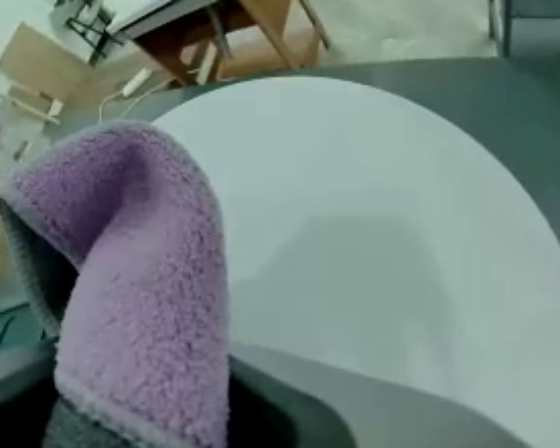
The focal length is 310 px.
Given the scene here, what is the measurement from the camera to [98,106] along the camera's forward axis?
6.163ft

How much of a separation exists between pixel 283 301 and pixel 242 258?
3.9cm

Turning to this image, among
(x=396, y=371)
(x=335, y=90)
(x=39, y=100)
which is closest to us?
(x=396, y=371)

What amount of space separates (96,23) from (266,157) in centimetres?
365.5

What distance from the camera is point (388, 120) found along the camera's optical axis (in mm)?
189

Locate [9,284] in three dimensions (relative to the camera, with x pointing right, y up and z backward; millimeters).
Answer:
(-1965, -549, -1695)

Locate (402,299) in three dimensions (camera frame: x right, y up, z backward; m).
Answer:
(0.062, -0.036, -0.162)

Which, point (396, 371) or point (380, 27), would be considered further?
point (380, 27)

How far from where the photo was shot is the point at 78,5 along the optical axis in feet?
7.419

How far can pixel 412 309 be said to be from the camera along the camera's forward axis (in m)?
0.158

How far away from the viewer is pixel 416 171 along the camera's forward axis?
0.175 m

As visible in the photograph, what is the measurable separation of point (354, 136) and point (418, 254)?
78 mm

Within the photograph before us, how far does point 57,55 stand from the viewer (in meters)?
2.324

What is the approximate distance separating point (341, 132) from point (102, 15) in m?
3.778

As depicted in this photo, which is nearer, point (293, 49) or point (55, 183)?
point (55, 183)

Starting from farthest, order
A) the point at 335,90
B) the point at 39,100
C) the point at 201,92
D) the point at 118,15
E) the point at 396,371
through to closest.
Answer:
the point at 39,100 > the point at 201,92 > the point at 118,15 > the point at 335,90 > the point at 396,371

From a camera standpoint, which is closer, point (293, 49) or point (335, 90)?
point (335, 90)

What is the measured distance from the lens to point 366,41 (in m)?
1.309

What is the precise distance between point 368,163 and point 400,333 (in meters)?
0.092

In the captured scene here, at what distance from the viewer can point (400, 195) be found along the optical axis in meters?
0.176

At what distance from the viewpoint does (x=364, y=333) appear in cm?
16.4

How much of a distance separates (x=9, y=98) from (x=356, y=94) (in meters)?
3.003

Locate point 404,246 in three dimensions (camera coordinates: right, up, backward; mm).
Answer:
(64, -12, -168)
